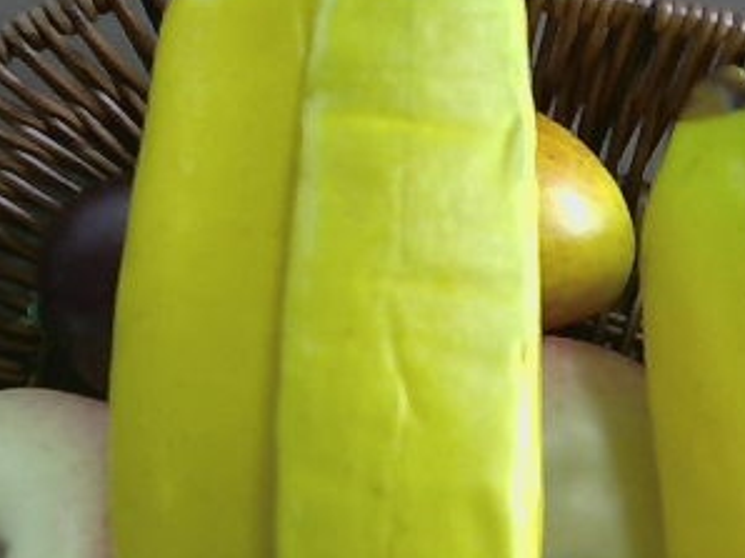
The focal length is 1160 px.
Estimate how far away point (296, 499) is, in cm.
12.7
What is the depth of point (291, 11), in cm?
15.8
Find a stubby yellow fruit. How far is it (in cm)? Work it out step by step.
Position in the image: (583, 216)
Edge pixels: (586, 146), (586, 316)
Span in the image = 316 - 146 = 170 px
True span ~ 3.4 cm
Depth = focal length * true span / span in the image = 1160 * 3.4 / 170 = 23.2 cm
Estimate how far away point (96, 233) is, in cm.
23.5
